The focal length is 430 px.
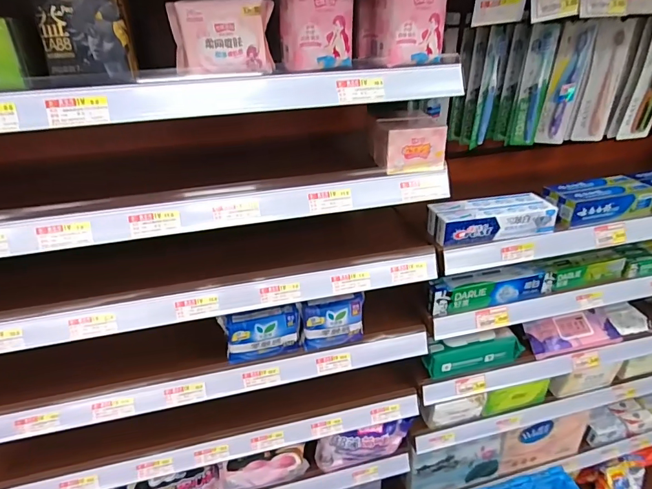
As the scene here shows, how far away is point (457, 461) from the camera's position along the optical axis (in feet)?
3.753

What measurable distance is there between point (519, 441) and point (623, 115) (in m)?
0.842

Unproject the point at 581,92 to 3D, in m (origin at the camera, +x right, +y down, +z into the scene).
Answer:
(0.490, -0.293, 0.836)

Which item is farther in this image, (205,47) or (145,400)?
(145,400)

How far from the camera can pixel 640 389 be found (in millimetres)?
1189

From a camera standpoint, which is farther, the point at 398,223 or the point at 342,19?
the point at 398,223

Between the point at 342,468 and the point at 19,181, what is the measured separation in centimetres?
88.8

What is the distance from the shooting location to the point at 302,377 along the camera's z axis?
30.25 inches

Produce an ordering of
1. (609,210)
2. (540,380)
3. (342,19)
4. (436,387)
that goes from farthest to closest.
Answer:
(540,380) → (436,387) → (609,210) → (342,19)

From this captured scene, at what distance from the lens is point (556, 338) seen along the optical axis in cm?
98.8

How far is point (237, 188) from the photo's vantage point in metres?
0.873

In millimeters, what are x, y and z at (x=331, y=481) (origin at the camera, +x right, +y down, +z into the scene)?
(13, 535, 974)

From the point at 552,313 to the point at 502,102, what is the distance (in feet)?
1.457

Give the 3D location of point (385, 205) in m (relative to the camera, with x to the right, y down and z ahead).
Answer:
(0.088, -0.059, 0.639)

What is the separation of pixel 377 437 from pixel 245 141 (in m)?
0.671

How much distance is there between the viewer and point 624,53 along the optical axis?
797mm

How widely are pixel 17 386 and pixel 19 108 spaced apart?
0.448m

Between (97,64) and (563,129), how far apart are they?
0.813 meters

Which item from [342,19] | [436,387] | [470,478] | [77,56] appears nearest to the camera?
[77,56]

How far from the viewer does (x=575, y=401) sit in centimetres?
113.1

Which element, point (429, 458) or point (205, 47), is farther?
point (429, 458)

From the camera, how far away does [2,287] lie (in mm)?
792

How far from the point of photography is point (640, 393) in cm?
118.6
